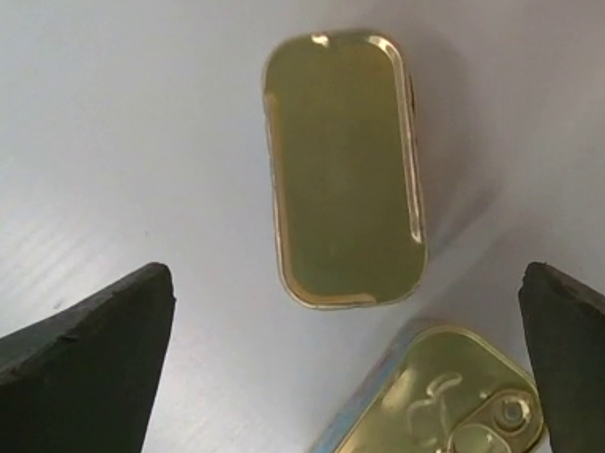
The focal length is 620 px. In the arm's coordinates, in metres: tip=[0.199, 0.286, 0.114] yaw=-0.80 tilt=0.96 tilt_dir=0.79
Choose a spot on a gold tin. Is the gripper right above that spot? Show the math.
Gold tin: pixel (349, 217)
Going straight down, the gripper lands at: (349, 269)
Error right in the picture ≈ 0.000 m
Error up in the picture ≈ 0.018 m
Picture right, in the arm's axes = (cos(yaw), sin(yaw)) = (cos(-0.80), sin(-0.80)) = (0.697, -0.717)
Picture up, in the arm's axes = (-sin(yaw), cos(yaw)) = (0.717, 0.697)
Move = error right × picture right + error up × picture up = 0.000 × (0.697, -0.717) + 0.018 × (0.717, 0.697) = (0.013, 0.013) m
Target = tip + move = (0.199, 0.286) + (0.013, 0.013) = (0.212, 0.299) m
Length of the move = √(0.013² + 0.013²) = 0.018 m
Lined up (within 0.02 m)? 0.018 < 0.02, so yes
